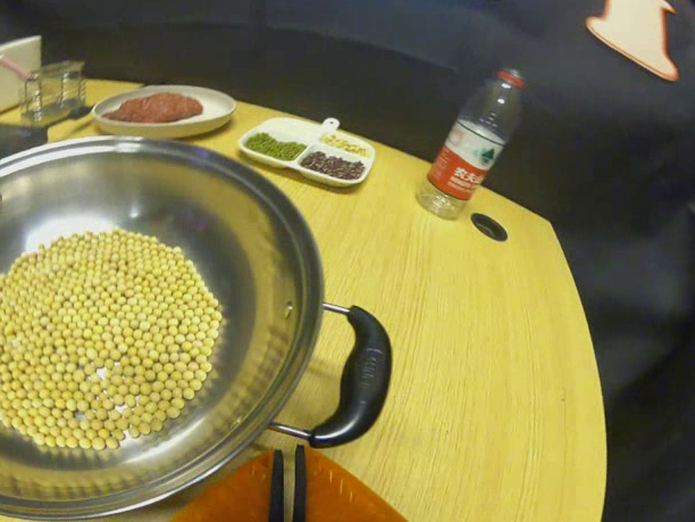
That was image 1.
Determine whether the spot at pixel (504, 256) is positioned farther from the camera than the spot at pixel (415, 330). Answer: Yes.
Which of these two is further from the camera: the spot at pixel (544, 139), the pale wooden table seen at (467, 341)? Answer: spot at pixel (544, 139)
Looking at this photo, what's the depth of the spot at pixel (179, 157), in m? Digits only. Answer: 0.228
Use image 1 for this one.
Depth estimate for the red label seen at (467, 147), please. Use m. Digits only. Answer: 0.380
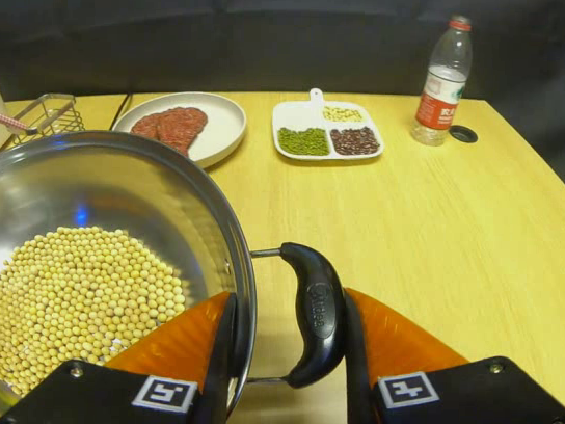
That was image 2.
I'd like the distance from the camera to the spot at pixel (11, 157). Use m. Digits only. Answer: 0.204
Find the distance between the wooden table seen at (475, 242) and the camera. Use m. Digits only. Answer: 0.348
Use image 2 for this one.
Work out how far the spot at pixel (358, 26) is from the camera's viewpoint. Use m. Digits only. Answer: 0.478
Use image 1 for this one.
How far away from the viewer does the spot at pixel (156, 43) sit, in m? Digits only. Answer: 0.509
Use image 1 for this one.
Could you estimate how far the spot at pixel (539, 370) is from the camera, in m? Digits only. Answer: 0.293
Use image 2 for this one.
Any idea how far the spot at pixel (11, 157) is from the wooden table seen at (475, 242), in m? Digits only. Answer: 0.480
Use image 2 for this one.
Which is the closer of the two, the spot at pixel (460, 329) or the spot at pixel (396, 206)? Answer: spot at pixel (460, 329)
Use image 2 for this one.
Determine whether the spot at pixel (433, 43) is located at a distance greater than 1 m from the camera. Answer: No.
